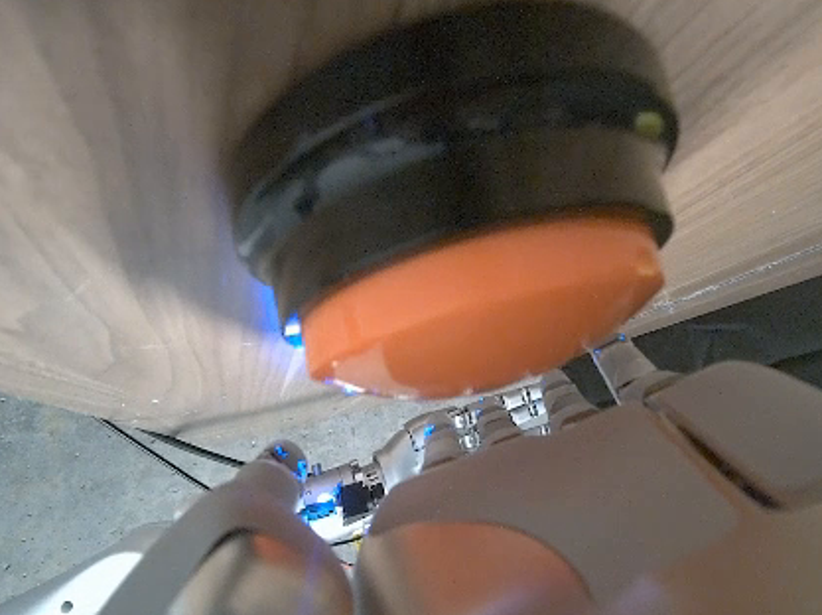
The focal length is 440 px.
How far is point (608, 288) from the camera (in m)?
0.068
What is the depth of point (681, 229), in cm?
18.8
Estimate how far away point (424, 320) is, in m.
0.062
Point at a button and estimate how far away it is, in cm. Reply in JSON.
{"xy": [466, 294], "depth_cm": 6.1}
